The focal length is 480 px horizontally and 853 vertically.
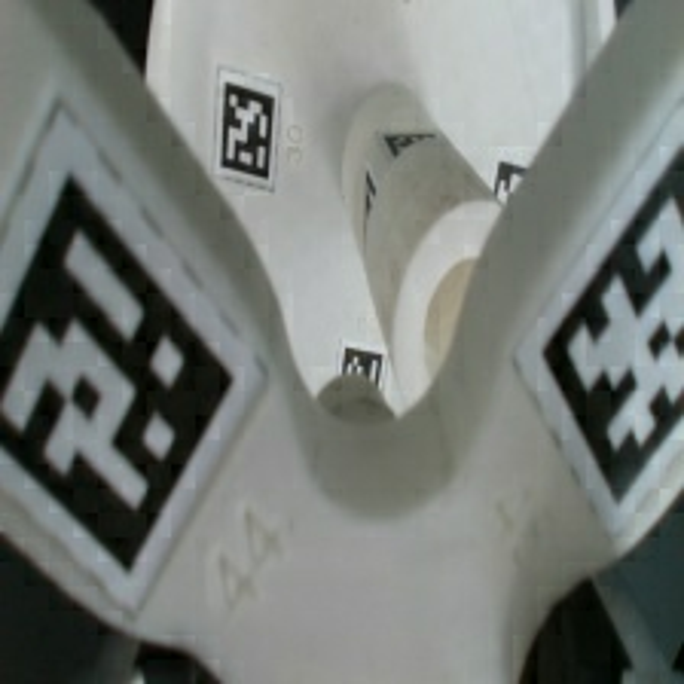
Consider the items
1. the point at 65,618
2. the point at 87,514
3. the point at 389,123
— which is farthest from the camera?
the point at 65,618

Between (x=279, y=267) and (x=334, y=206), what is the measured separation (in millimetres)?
30

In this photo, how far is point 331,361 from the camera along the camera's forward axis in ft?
0.792

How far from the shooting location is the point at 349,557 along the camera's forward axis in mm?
67

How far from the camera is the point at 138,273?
0.165 ft

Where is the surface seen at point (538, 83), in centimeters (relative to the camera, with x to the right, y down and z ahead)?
(8.9, -6.6, 22.5)

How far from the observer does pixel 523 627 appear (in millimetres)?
74

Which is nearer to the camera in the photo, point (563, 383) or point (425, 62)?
point (563, 383)

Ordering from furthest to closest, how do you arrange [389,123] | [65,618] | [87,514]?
1. [65,618]
2. [389,123]
3. [87,514]

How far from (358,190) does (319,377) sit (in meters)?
0.067

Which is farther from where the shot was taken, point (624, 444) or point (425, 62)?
point (425, 62)

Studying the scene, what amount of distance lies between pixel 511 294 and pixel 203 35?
0.554 feet

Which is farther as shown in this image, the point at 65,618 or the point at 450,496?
the point at 65,618

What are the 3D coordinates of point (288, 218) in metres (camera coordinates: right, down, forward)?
(-0.027, -0.030, 0.220)

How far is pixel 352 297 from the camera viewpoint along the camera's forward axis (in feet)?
0.772

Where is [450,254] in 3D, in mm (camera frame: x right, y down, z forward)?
(28, -12, 129)

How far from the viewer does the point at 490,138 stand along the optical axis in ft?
0.746

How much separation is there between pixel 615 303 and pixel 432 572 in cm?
3.1

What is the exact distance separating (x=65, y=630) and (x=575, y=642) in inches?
10.37

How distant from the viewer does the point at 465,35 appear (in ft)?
0.701

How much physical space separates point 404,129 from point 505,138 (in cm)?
6.8

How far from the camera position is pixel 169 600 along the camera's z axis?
6.3 centimetres

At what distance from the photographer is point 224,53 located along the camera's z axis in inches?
7.82
